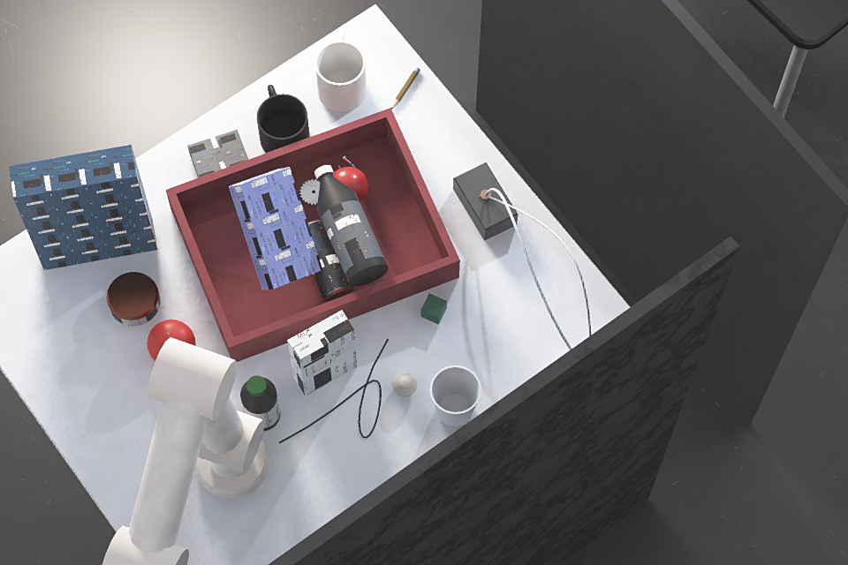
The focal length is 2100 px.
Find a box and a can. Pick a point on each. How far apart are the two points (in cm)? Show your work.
Box: at (322, 352), depth: about 326.6 cm
Can: at (330, 265), depth: about 342.1 cm
Offset in the image plane: about 13.8 cm
Depth offset = 342.1 - 326.6 = 15.5 cm
Straight-line distance = sqrt(offset in the image plane^2 + depth offset^2) = sqrt(13.8^2 + 15.5^2) = 20.8 cm
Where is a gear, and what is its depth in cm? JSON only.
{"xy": [309, 191], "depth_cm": 352.2}
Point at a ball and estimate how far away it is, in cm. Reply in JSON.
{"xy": [405, 384], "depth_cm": 336.1}
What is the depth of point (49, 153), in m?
4.355
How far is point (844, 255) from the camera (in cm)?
427.4
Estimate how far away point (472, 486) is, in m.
3.050
